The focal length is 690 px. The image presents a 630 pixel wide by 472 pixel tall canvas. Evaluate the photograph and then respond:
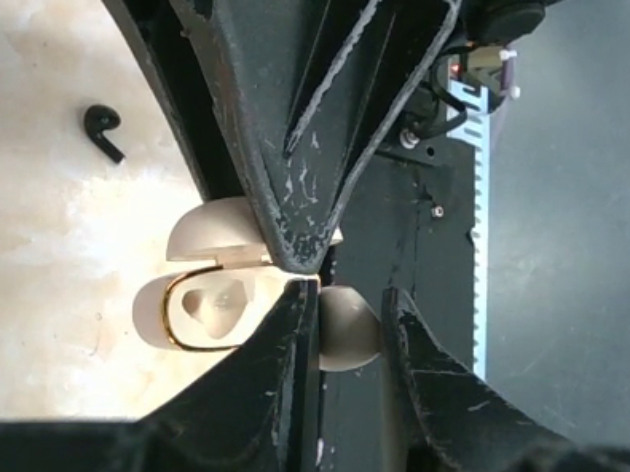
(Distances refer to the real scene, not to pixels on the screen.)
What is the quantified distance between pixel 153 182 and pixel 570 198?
34.3 centimetres

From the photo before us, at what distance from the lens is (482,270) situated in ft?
1.58

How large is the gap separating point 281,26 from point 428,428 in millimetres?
104

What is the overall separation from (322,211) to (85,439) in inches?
5.63

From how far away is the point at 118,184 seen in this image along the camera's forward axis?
1.186 feet

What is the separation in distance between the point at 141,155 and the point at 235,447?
12.54 inches

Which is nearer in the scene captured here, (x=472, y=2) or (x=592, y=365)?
(x=472, y=2)

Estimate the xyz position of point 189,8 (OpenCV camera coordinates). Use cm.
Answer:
(-2.5, -4.5, 13.6)

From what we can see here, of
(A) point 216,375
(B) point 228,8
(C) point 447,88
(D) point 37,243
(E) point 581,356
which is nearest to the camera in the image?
(A) point 216,375

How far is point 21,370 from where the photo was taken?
0.32m

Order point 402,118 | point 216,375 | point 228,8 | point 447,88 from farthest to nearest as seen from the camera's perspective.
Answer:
point 447,88 → point 402,118 → point 228,8 → point 216,375

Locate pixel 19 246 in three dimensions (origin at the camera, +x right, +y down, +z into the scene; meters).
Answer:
(-0.139, 0.005, 0.331)

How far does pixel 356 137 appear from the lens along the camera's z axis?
176 mm

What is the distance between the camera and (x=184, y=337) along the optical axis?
182mm

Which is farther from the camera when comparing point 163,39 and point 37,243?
point 37,243

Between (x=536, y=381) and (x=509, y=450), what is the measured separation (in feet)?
1.50

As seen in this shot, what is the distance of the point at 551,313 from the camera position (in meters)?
0.51

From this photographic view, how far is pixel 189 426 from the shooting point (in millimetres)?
77

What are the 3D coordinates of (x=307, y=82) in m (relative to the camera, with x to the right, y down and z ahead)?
(-0.002, -0.036, 0.161)

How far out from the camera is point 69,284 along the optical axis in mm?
341

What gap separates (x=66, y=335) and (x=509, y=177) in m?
0.33

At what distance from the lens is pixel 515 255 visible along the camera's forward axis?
50.5 cm

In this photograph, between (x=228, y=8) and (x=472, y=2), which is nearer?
(x=228, y=8)
